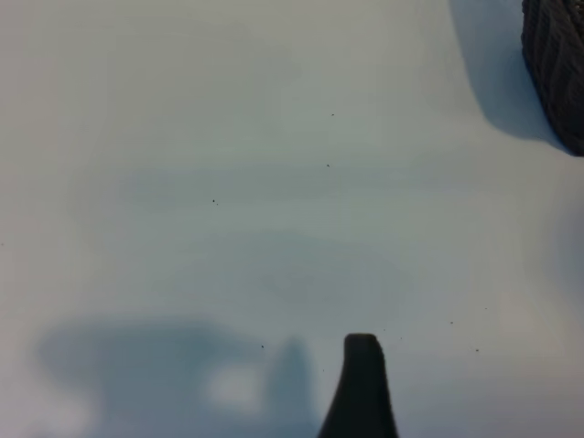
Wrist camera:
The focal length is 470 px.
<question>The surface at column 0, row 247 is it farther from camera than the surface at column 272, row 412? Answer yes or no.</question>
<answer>Yes.</answer>
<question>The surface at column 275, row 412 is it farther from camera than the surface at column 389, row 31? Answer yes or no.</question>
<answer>No.</answer>
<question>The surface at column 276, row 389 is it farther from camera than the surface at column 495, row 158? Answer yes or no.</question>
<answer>No.</answer>
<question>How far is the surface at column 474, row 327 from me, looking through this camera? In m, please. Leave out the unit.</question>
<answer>0.267</answer>
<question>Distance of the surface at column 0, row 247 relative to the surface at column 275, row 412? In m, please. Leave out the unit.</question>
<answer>0.190</answer>
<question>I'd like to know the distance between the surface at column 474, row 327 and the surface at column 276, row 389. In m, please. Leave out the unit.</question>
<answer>0.115</answer>
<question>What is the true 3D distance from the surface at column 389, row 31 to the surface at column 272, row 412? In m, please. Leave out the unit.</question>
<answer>0.292</answer>
